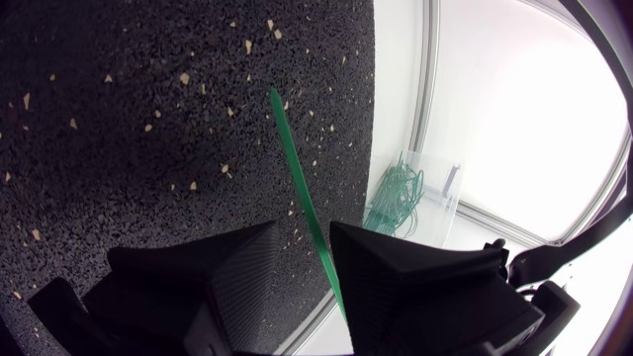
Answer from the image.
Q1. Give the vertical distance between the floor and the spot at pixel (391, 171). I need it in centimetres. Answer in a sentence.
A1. It's 0.0 cm up.

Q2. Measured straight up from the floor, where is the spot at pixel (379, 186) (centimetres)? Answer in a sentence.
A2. It's 0.0 cm up.

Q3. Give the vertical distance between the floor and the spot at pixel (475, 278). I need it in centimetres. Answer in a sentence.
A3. Its height is 12.1 cm.

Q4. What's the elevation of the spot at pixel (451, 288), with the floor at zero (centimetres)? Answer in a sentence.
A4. Its height is 11.6 cm.

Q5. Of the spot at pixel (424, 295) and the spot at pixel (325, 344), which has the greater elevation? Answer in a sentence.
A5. It's the spot at pixel (424, 295).

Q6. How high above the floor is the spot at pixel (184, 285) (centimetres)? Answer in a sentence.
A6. Its height is 7.1 cm.

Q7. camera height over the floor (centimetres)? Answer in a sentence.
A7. The camera is at 10.1 cm.

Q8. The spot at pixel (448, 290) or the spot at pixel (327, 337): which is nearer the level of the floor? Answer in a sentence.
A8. The spot at pixel (327, 337) is lower.

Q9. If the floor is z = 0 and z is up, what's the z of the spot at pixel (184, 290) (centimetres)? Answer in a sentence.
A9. Its height is 7.2 cm.

